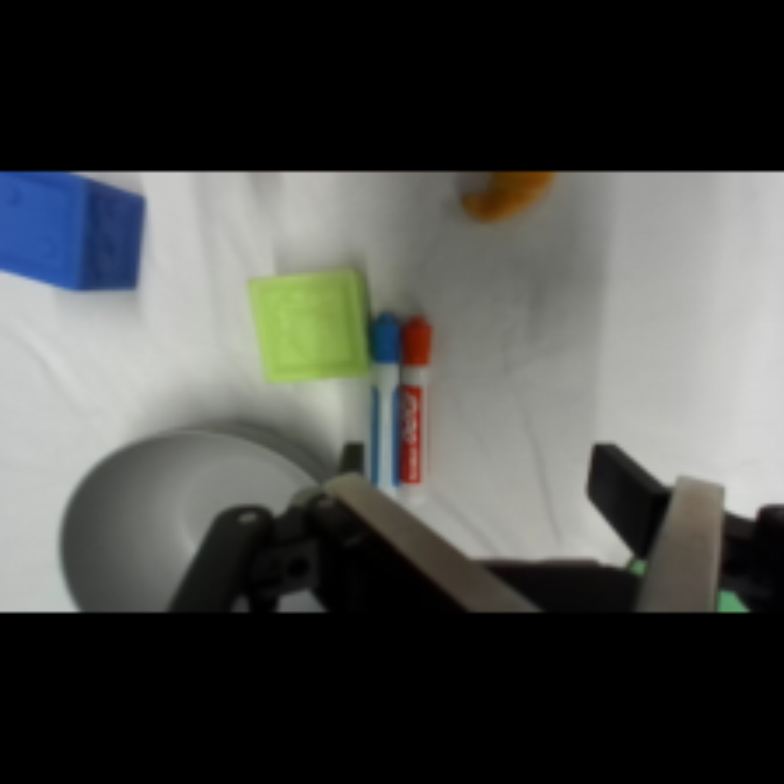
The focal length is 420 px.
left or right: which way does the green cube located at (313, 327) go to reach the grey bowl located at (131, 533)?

left

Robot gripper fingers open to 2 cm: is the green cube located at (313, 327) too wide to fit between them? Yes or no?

yes

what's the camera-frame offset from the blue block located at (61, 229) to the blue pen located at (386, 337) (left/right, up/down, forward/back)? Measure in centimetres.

16.2 cm to the right, then 4.9 cm down, then 3.8 cm forward

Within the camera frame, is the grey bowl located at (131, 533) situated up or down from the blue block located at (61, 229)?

down

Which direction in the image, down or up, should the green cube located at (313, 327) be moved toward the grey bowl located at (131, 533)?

down

